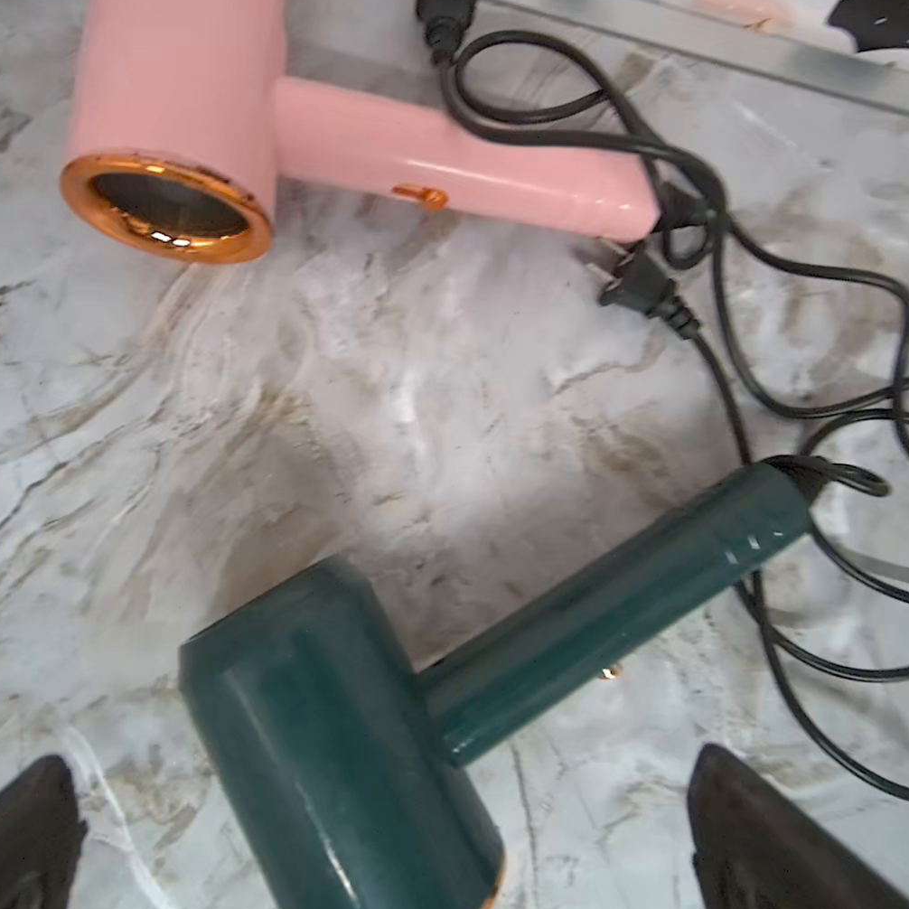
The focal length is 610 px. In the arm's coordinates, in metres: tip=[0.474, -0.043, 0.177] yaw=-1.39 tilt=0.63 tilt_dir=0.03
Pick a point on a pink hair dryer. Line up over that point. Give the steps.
Pink hair dryer: at (183, 61)
Spot straight below the gripper: (350, 659)
Offset right in the image ≈ -0.057 m
Offset up in the image ≈ 0.183 m
Image right, in the arm's axes = (cos(yaw), sin(yaw)) = (cos(-1.39), sin(-1.39)) = (0.180, -0.984)
Image up, in the arm's axes = (-sin(yaw), cos(yaw)) = (0.984, 0.180)
Move = offset right * image right + offset up * image up = -0.057 * (0.180, -0.984) + 0.183 * (0.984, 0.180) = (0.170, 0.089) m
New position = tip + move = (0.474, -0.043) + (0.170, 0.089) = (0.644, 0.046) m
Distance to move = sqrt(0.170^2 + 0.089^2) = 0.192 m
Lined up before the move (within 0.02 m)? 0.192 >= 0.02, so no
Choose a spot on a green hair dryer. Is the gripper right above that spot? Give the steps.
Green hair dryer: at (332, 763)
Spot straight below the gripper: (350, 659)
Offset right in the image ≈ -0.006 m
Offset up in the image ≈ -0.026 m
Image right, in the arm's axes = (cos(yaw), sin(yaw)) = (cos(-1.39), sin(-1.39)) = (0.180, -0.984)
Image up, in the arm's axes = (-sin(yaw), cos(yaw)) = (0.984, 0.180)
Move = offset right * image right + offset up * image up = -0.006 * (0.180, -0.984) + (-0.026) * (0.984, 0.180) = (-0.027, 0.001) m
New position = tip + move = (0.474, -0.043) + (-0.027, 0.001) = (0.447, -0.042) m
Distance to move = sqrt((-0.027)^2 + 0.001^2) = 0.027 m
Lined up (within 0.02 m)? 0.027 >= 0.02, so no
